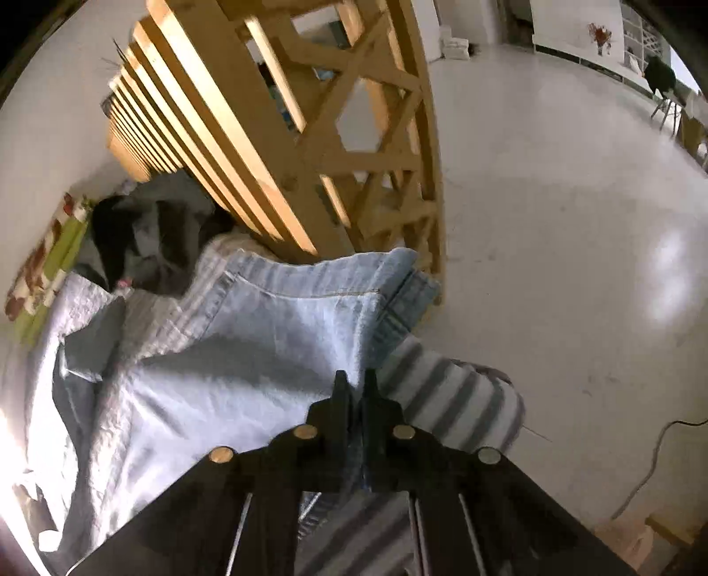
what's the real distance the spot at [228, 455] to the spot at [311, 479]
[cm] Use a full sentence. Going straight from the spot at [228, 455] to the spot at [311, 479] covers 2.4 cm.
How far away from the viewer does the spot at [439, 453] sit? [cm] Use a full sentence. The spot at [439, 453] is at a depth of 6.9 cm.
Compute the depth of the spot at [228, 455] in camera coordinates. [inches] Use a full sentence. The spot at [228, 455] has a depth from the camera of 2.5 in.
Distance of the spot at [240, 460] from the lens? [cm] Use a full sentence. The distance between the lens and the spot at [240, 460] is 6.5 cm.
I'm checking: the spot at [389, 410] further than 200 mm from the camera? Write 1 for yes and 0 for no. 0
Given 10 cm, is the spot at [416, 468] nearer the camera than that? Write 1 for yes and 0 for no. 1
